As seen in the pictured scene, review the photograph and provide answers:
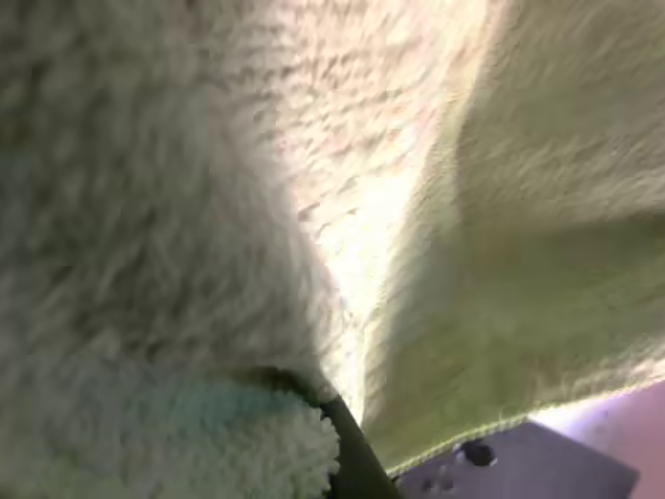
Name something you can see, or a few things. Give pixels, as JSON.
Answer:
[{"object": "fuzzy cloth", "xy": [201, 208]}]

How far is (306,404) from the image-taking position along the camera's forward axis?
0.08m

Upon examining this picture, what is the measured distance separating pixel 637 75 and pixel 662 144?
25 millimetres

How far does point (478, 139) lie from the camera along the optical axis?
14.5 centimetres

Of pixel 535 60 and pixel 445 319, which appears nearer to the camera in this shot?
pixel 535 60

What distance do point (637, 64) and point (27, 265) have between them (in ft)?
0.55

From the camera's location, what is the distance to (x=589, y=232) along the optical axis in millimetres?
164

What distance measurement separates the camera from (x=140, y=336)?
60 millimetres

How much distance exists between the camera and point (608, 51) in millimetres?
140

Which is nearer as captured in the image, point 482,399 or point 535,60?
point 535,60

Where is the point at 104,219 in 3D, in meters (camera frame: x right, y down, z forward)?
(-0.029, -0.004, 0.056)

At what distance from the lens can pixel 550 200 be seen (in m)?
0.16

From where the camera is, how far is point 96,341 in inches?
2.18

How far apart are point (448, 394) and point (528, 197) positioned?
73 mm

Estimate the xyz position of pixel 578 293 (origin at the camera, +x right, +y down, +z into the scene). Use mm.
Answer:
(85, 15, 162)

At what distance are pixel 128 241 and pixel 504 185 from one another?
0.421 ft

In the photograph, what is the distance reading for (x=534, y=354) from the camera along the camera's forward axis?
16.2cm
